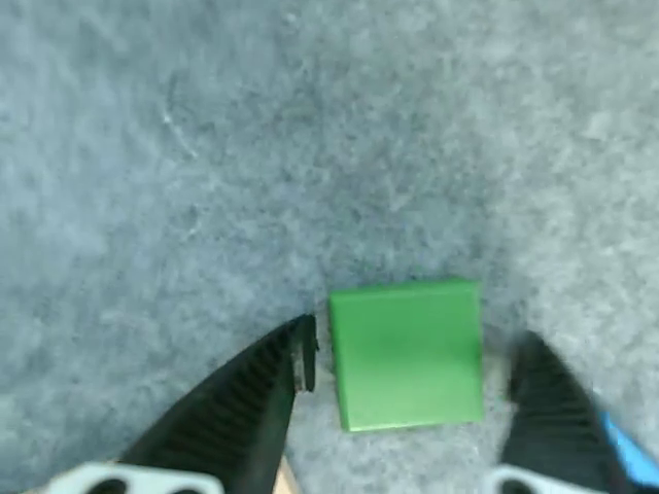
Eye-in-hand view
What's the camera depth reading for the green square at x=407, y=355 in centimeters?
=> The range from the camera to the green square at x=407, y=355 is 10.8 cm.
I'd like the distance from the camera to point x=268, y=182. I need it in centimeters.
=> In camera coordinates, point x=268, y=182 has a depth of 10.8 cm.
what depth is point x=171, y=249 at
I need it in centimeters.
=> In camera coordinates, point x=171, y=249 has a depth of 10.9 cm.
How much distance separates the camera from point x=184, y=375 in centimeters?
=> Point x=184, y=375 has a depth from the camera of 11.5 cm.
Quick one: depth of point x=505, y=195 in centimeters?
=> Point x=505, y=195 appears at a camera distance of 11.4 cm.
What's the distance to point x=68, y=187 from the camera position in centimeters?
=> Looking through the camera, point x=68, y=187 is about 10.5 cm away.
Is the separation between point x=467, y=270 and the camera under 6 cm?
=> no
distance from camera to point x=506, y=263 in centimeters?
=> From where the picture was taken, point x=506, y=263 is about 11.6 cm away.
